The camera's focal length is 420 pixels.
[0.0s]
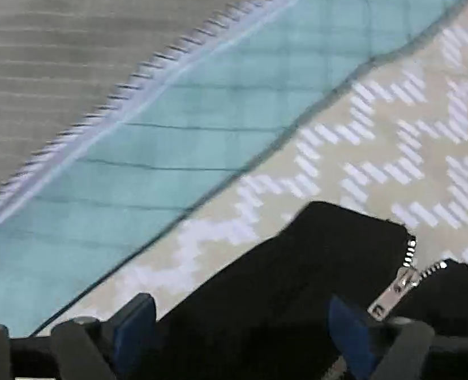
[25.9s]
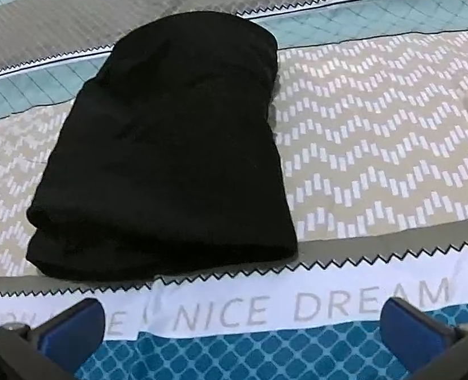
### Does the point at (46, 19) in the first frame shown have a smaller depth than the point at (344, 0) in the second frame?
yes

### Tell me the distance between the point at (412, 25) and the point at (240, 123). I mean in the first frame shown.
12.6 cm

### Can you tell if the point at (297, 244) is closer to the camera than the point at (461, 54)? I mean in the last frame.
yes

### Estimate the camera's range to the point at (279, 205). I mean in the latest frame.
24.6 cm

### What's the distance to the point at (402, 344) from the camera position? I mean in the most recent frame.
11.1 cm

